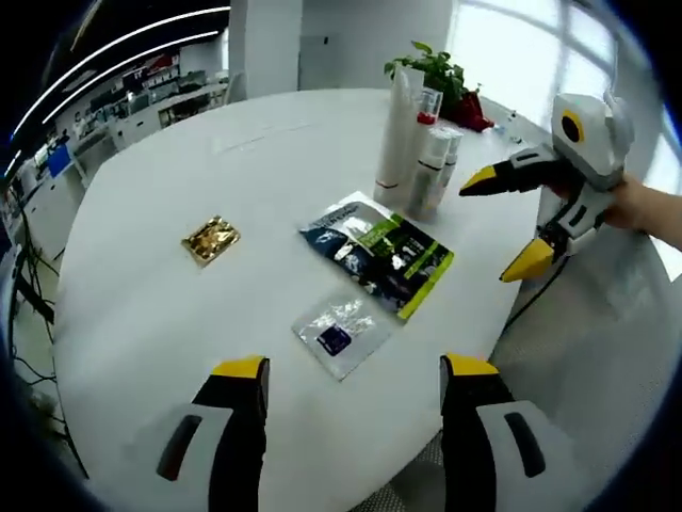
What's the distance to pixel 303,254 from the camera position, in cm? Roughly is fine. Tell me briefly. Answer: 24 cm from the camera.
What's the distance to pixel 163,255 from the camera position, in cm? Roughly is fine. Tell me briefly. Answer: 22 cm from the camera.
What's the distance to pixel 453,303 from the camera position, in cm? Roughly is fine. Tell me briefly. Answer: 22 cm from the camera.
